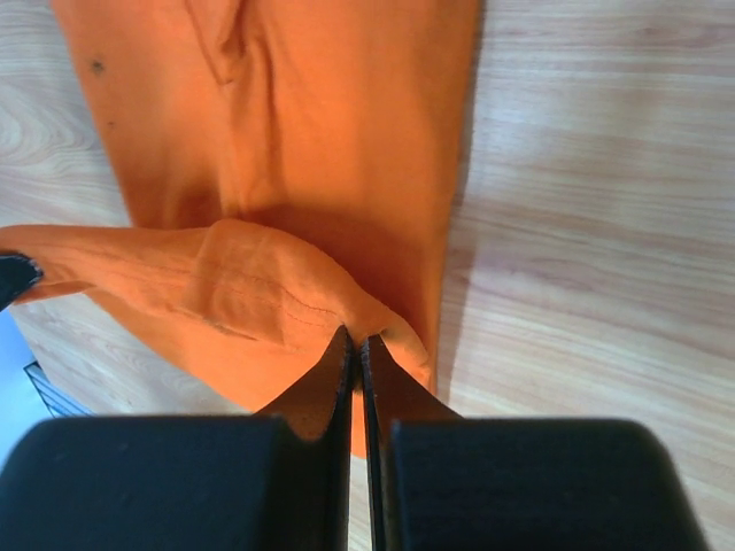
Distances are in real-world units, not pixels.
distance from point column 310, row 140 to point column 387, row 302? Round it. Tell me briefly. Approximately 7 cm.
distance from point column 55, row 253 to point column 277, row 77? Round it. Tell me briefly. Approximately 13 cm.
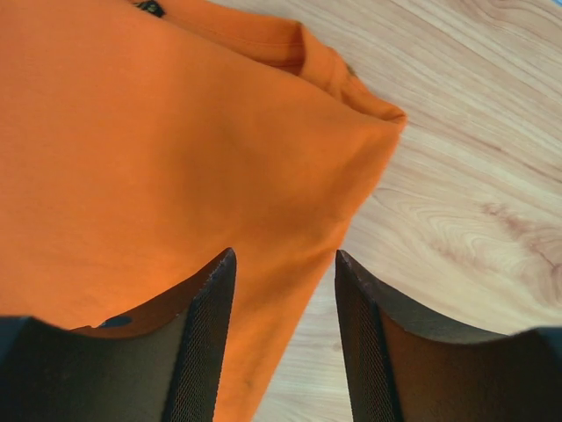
distance from point column 515, row 287 to point column 58, row 47? Round it. Tell me briefly. Approximately 32 cm.
distance from point column 37, row 175 to point column 392, row 149? Round it. Tell me briefly. Approximately 17 cm.
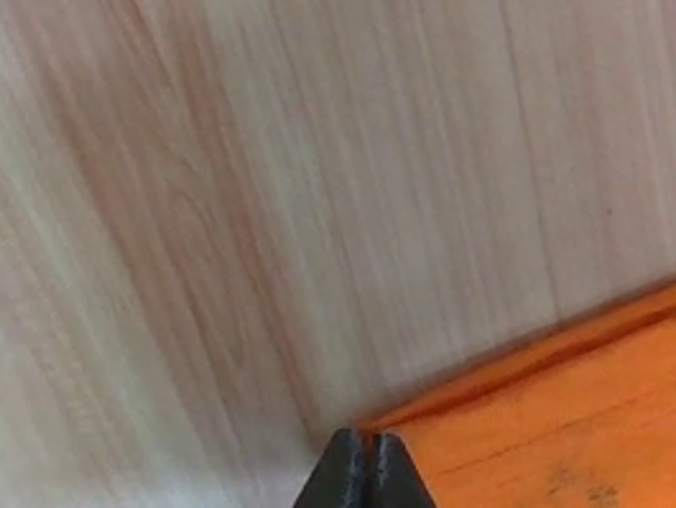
distance from point column 156, row 470 to point column 238, row 154? Round it. Tell me briefly. Approximately 5 cm.
distance from point column 110, row 95 to point column 353, row 276? Round it. Tell me briefly. Approximately 4 cm.
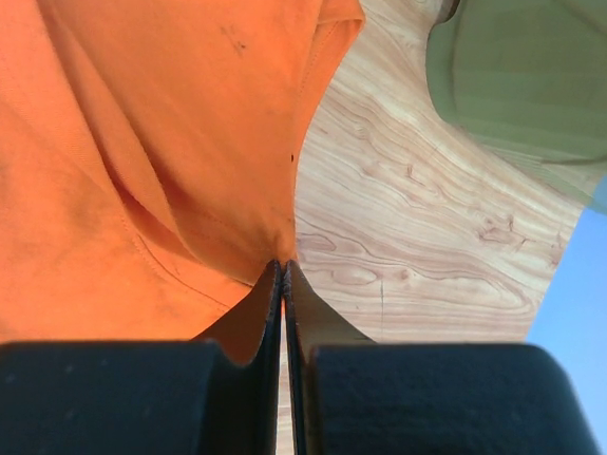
distance from point column 377, row 102 to point column 571, row 33? Round it. Tell me briefly. Approximately 10 cm.
distance from point column 462, row 89 to point column 314, row 102? Round it. Tell me briefly. Approximately 10 cm.
